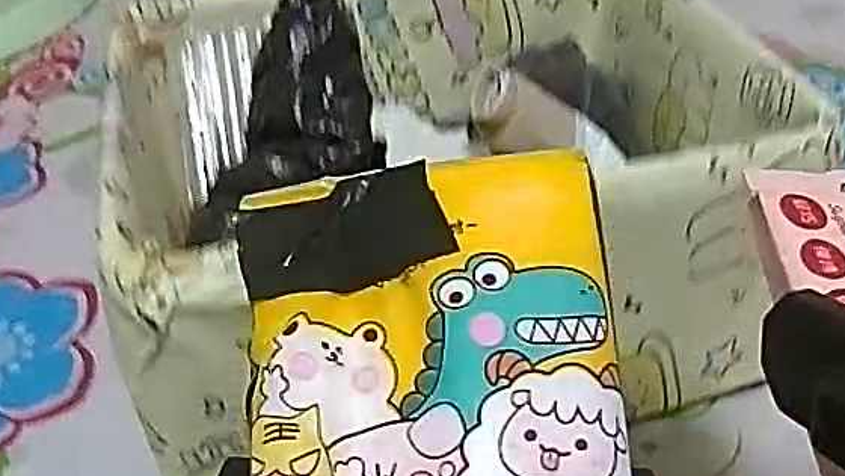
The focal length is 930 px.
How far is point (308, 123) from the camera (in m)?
0.258
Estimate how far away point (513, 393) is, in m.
0.107
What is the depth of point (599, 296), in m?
0.114
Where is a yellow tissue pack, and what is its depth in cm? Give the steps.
Pixel: (445, 475)
Edge pixels: (249, 451), (628, 430)
Apparent size = sqrt((628 - 249)^2 + (451 - 430)^2) = 380 px
Actual size: about 4.5 cm
Depth = focal length * actual size / apparent size = 930 * 4.5 / 380 = 11.0 cm
